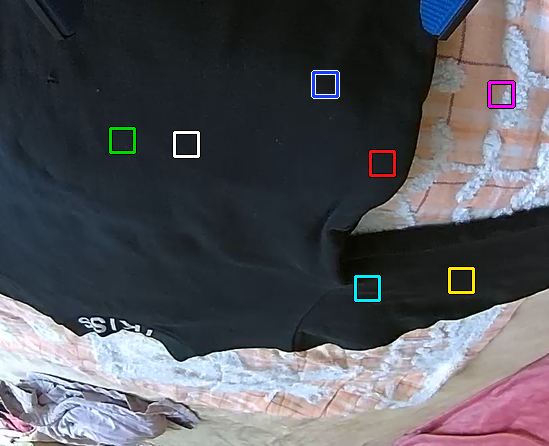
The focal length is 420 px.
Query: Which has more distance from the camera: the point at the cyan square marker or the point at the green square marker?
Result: point at the cyan square marker
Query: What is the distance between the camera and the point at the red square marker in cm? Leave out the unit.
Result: 19
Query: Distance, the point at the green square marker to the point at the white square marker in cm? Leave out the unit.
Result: 4
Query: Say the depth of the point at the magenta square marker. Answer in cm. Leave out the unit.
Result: 19
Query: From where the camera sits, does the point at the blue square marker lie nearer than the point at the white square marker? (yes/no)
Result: yes
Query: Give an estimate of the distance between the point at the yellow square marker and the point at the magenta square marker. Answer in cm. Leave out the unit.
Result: 16
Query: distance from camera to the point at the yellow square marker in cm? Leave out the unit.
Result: 30
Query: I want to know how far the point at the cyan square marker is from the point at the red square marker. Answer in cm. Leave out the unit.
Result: 14
